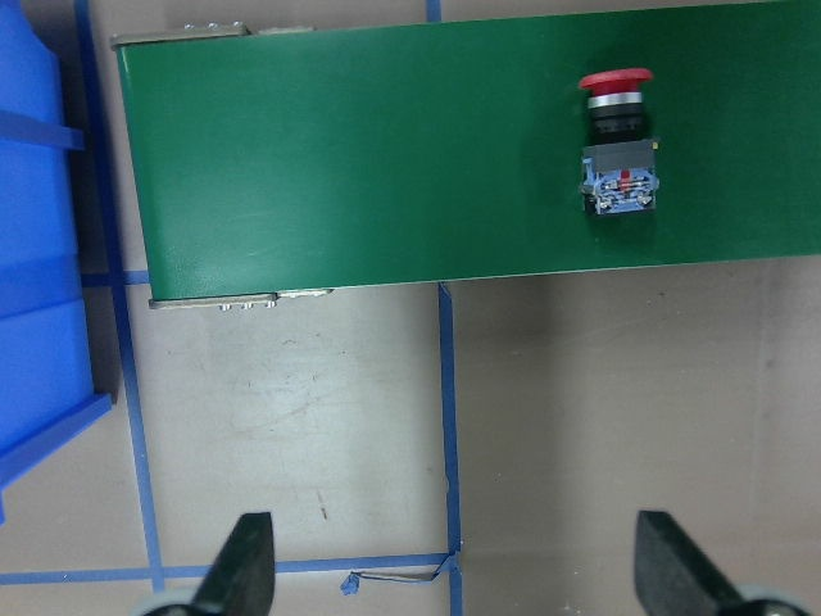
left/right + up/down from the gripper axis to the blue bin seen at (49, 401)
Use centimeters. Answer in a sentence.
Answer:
The gripper should go 24.7 cm left and 2.4 cm down.
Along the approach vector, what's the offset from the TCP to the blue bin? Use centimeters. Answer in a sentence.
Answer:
It's 21.9 cm.
